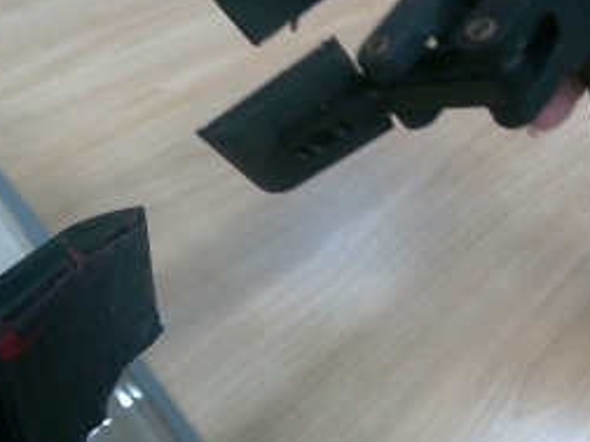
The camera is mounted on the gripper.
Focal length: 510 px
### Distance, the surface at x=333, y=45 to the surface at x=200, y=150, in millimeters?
217 millimeters.

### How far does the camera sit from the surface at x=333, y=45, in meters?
0.104 meters.

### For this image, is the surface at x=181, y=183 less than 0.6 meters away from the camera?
Yes.

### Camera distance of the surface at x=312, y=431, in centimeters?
22.5 centimeters.

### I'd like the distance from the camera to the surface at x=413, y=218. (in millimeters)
290 millimeters.

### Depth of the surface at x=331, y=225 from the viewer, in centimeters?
28.5 centimeters.

